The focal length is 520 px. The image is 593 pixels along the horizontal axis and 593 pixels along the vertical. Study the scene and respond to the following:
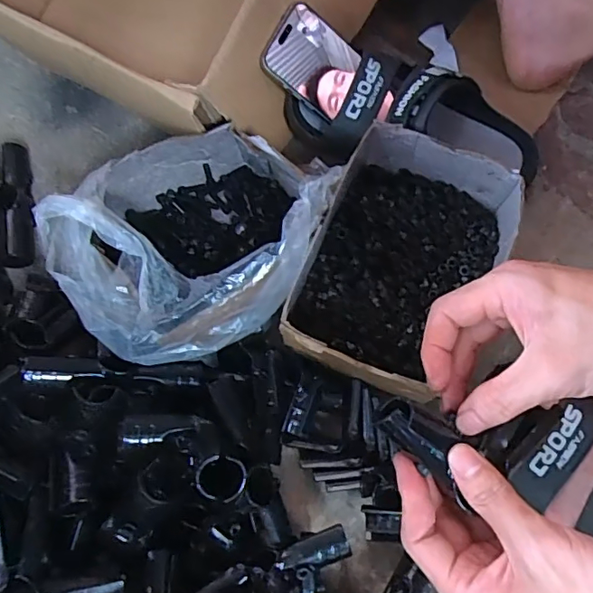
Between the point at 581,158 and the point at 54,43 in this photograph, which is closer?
the point at 54,43

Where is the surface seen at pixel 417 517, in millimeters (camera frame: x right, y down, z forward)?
(67, 122, 285)

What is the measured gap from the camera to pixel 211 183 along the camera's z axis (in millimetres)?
538

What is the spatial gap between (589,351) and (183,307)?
0.827ft

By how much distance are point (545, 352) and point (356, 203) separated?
0.258 m

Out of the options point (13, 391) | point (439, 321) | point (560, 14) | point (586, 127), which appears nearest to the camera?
point (439, 321)

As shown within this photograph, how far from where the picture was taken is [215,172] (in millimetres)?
538

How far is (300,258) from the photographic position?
0.408m

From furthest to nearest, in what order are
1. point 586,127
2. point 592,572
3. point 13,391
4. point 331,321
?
point 586,127 → point 331,321 → point 13,391 → point 592,572

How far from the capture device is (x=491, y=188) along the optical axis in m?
0.460

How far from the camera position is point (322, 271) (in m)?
0.456

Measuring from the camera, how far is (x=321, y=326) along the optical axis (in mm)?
447

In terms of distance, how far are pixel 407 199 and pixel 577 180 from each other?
20.0cm

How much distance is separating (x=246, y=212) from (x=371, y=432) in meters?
0.249

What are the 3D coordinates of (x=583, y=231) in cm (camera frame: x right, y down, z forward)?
(28.8, -6.5, 51.8)

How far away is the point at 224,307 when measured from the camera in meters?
0.381

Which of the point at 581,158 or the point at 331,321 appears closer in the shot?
the point at 331,321

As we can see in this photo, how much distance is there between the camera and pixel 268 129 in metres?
0.496

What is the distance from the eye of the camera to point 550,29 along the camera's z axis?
0.509m

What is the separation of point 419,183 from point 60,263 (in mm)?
322

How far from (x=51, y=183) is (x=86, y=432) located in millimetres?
304

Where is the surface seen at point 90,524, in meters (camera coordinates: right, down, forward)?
(-0.151, 0.167, 0.378)

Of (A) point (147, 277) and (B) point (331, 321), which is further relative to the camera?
(B) point (331, 321)
